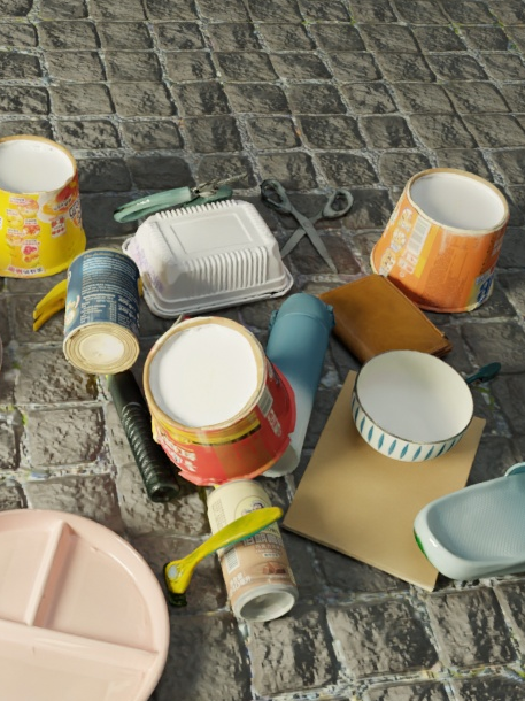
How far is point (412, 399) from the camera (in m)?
0.995
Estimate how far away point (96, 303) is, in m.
1.015
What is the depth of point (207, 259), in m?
1.168
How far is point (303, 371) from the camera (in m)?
1.043
